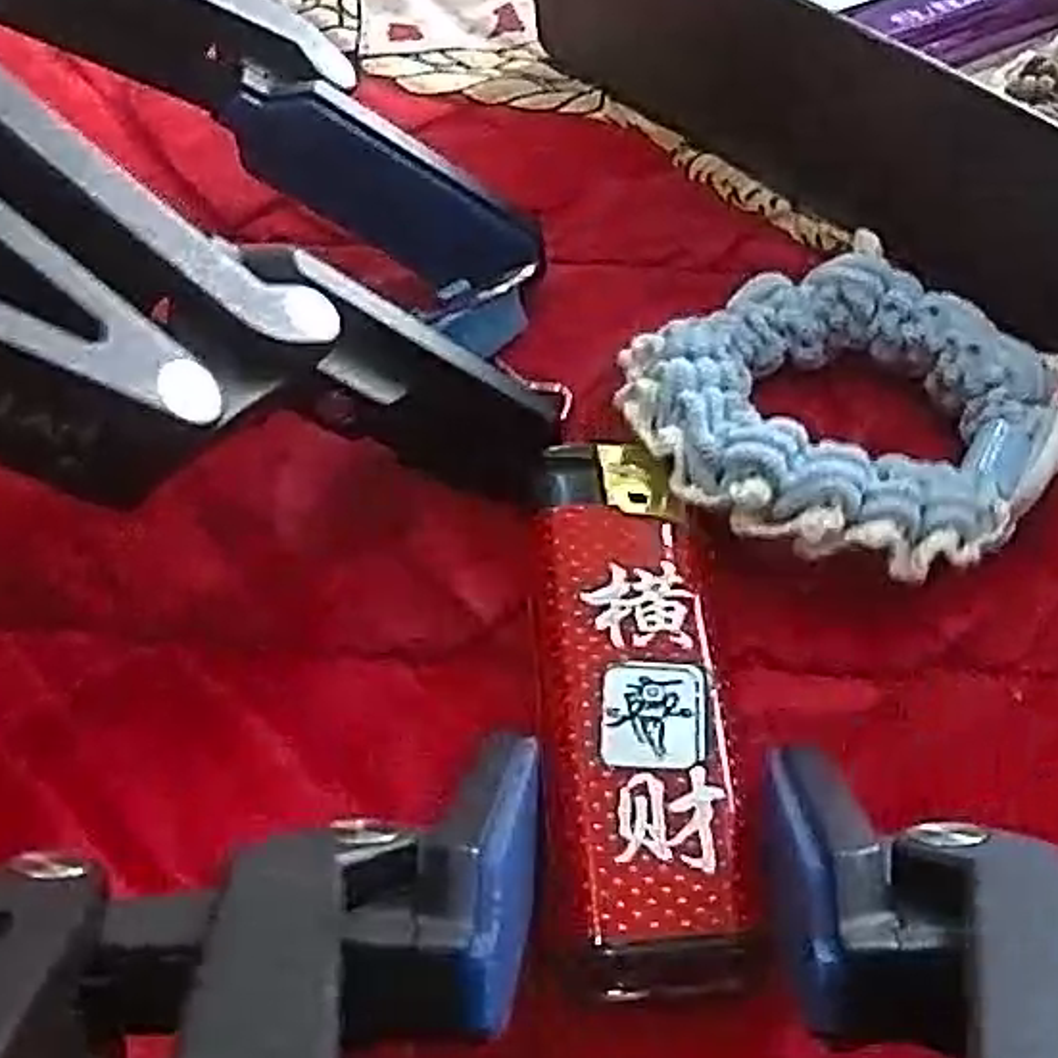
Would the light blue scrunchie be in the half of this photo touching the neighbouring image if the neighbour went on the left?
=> no
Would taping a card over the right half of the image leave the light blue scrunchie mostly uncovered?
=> no
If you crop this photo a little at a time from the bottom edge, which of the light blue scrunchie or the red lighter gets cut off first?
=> the red lighter
